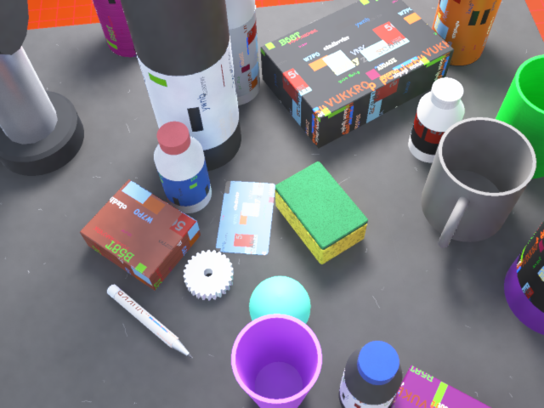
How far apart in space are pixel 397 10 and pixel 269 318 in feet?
1.374

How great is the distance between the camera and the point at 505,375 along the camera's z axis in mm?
563

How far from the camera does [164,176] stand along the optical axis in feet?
1.980

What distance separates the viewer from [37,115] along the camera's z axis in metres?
0.644

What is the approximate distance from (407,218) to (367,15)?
0.249 metres

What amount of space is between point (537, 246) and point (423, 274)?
0.405 ft

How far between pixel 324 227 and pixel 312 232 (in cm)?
1.3

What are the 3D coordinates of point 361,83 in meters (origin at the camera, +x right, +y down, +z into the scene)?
(0.097, -0.131, 0.671)

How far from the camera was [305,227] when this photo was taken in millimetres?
603

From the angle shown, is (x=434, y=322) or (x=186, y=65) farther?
(x=434, y=322)

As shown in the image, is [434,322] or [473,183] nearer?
[434,322]

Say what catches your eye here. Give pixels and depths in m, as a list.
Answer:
- bottle [371, 376]: 0.455 m
- gear [212, 282]: 0.604 m

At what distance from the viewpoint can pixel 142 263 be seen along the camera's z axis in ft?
1.952

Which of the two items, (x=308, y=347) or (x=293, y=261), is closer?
(x=308, y=347)

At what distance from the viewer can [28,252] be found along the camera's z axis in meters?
0.640

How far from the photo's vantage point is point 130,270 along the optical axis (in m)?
0.610

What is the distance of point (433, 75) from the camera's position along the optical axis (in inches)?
28.05

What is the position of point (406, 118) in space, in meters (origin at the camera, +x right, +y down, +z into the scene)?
(0.156, -0.099, 0.714)
